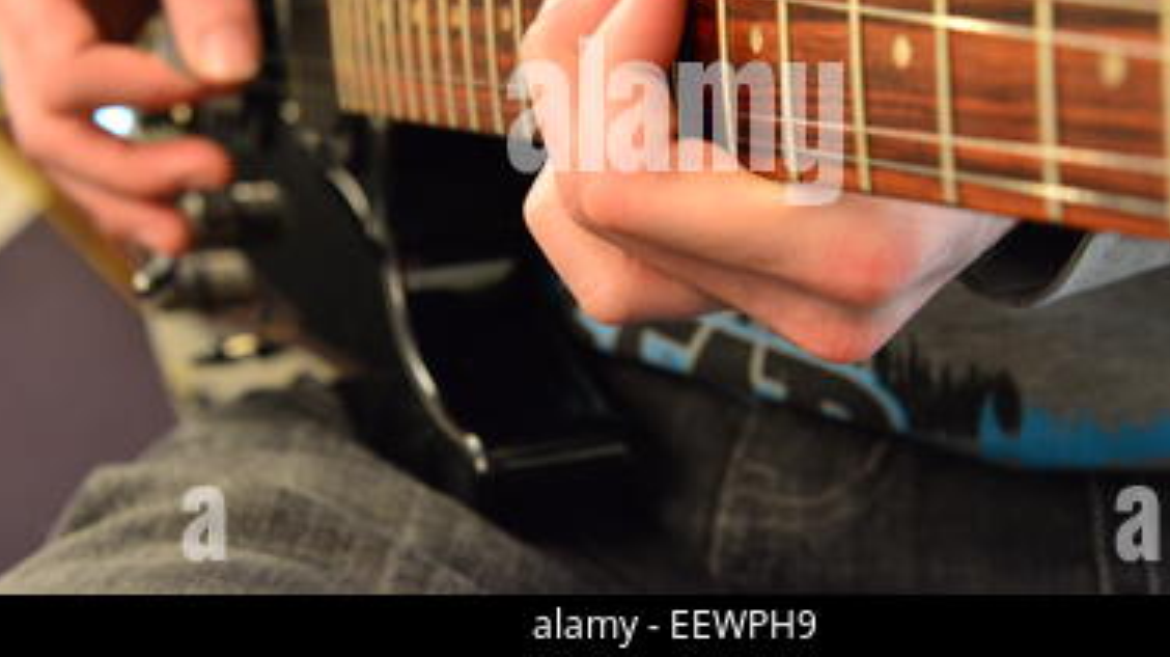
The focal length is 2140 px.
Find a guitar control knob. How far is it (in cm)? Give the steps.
Pixel: (197, 281)
Edge pixels: (132, 284), (256, 281)
Size in pixels = √((256 - 132)² + (284 - 281)²) = 124 px
True size ≈ 2.3 cm
Distance = focal length × true size / size in pixels = 2140 × 2.3 / 124 = 39.7 cm
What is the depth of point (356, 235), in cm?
35.0
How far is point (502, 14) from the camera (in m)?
0.252
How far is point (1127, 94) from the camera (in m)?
0.175
